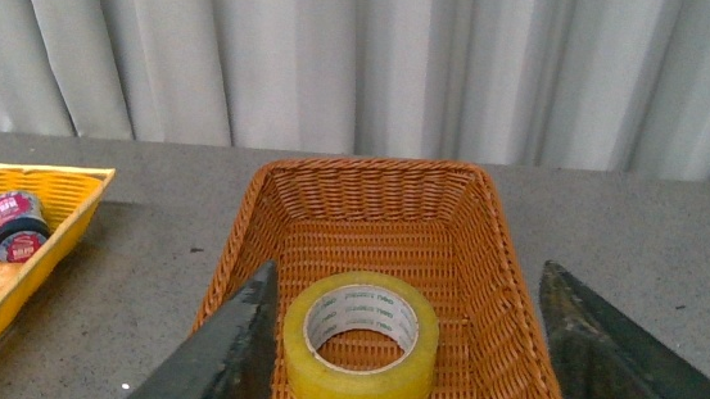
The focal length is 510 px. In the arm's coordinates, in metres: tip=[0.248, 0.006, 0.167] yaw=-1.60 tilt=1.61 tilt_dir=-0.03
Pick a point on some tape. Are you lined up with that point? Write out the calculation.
Tape: pixel (357, 393)
Where the gripper would land if lowered straight down: below the image
Error right in the image ≈ -0.013 m
Error up in the image ≈ 0.141 m
Image right, in the arm's axes = (cos(yaw), sin(yaw)) = (cos(-1.60), sin(-1.60)) = (-0.029, -1.000)
Image up, in the arm's axes = (-sin(yaw), cos(yaw)) = (1.000, -0.029)
Move = error right × image right + error up × image up = -0.013 × (-0.029, -1.000) + 0.141 × (1.000, -0.029) = (0.141, 0.009) m
Goal = tip + move = (0.248, 0.006) + (0.141, 0.009) = (0.389, 0.015) m
Distance to move = √(0.141² + 0.009²) = 0.141 m
Lined up (within 0.02 m)? 0.141 ≥ 0.02, so no
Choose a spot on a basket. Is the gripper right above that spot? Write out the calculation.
Basket: pixel (465, 255)
Where the gripper would land if lowered straight down: below the image
Error right in the image ≈ 0.089 m
Error up in the image ≈ 0.314 m
Image right, in the arm's axes = (cos(yaw), sin(yaw)) = (cos(-1.60), sin(-1.60)) = (-0.029, -1.000)
Image up, in the arm's axes = (-sin(yaw), cos(yaw)) = (1.000, -0.029)
Move = error right × image right + error up × image up = 0.089 × (-0.029, -1.000) + 0.314 × (1.000, -0.029) = (0.311, -0.098) m
Goal = tip + move = (0.248, 0.006) + (0.311, -0.098) = (0.559, -0.092) m
Distance to move = √(0.311² + (-0.098)²) = 0.326 m
Lined up (within 0.02 m)? 0.326 ≥ 0.02, so no
